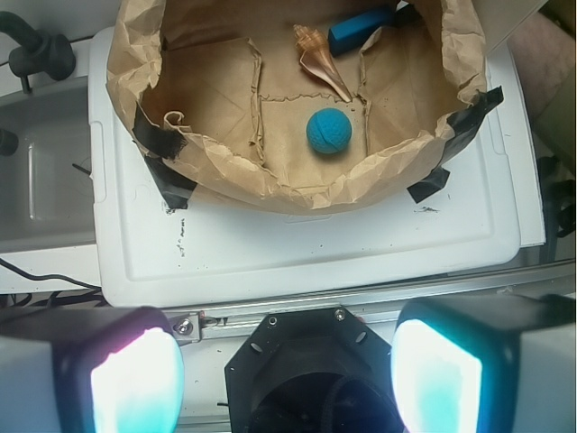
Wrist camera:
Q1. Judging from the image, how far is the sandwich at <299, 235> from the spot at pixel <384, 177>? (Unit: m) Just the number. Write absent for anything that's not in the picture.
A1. absent

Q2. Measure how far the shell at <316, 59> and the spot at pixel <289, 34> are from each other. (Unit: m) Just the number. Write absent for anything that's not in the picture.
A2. 0.047

